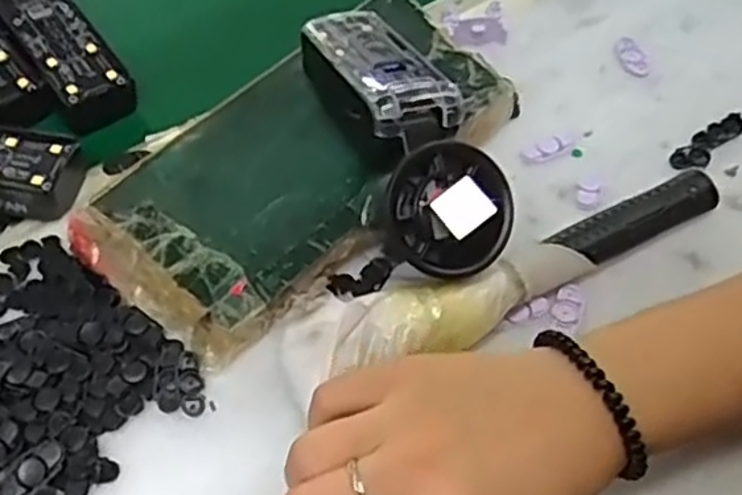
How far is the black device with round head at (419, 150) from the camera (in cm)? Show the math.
Endpoints: (342, 12), (377, 289)
Real size: about 13.3 cm
Size in the image = sqrt((377 - 342)^2 + (289 - 12)^2) = 279 px
Focal length: about 810 px
Distance from the camera = focal length * real size / size in the image = 810 * 13.3 / 279 = 38.6 cm
